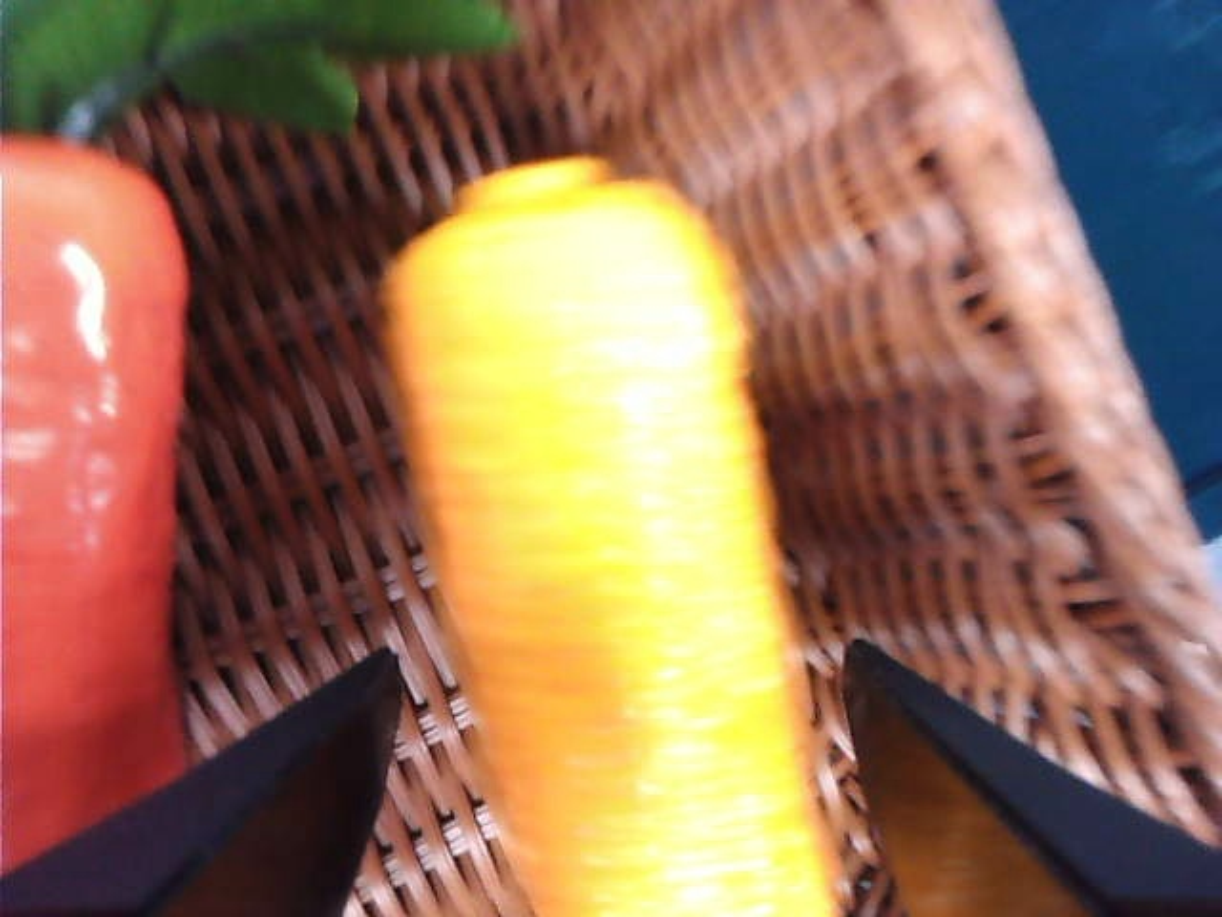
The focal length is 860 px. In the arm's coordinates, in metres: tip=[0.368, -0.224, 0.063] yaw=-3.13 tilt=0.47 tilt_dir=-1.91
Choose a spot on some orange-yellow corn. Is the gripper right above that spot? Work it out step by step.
Orange-yellow corn: at (566, 319)
Spot straight below the gripper: (632, 667)
Error right in the image ≈ -0.011 m
Error up in the image ≈ 0.044 m
Image right, in the arm's axes = (cos(yaw), sin(yaw)) = (cos(-3.13), sin(-3.13)) = (-1.000, -0.012)
Image up, in the arm's axes = (-sin(yaw), cos(yaw)) = (0.012, -1.000)
Move = error right × image right + error up × image up = -0.011 × (-1.000, -0.012) + 0.044 × (0.012, -1.000) = (0.012, -0.044) m
Target = tip + move = (0.368, -0.224) + (0.012, -0.044) = (0.380, -0.268) m
Distance to move = √(0.012² + (-0.044)²) = 0.046 m
Lined up (within 0.02 m)? 0.046 ≥ 0.02, so no
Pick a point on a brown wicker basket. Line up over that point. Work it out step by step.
Brown wicker basket: at (982, 511)
Spot straight below the gripper: (632, 667)
Error right in the image ≈ 0.048 m
Error up in the image ≈ 0.022 m
Image right, in the arm's axes = (cos(yaw), sin(yaw)) = (cos(-3.13), sin(-3.13)) = (-1.000, -0.012)
Image up, in the arm's axes = (-sin(yaw), cos(yaw)) = (0.012, -1.000)
Move = error right × image right + error up × image up = 0.048 × (-1.000, -0.012) + 0.022 × (0.012, -1.000) = (-0.048, -0.023) m
Target = tip + move = (0.368, -0.224) + (-0.048, -0.023) = (0.320, -0.247) m
Distance to move = √((-0.048)² + (-0.023)²) = 0.053 m
Lined up before moving (within 0.02 m)? 0.053 ≥ 0.02, so no
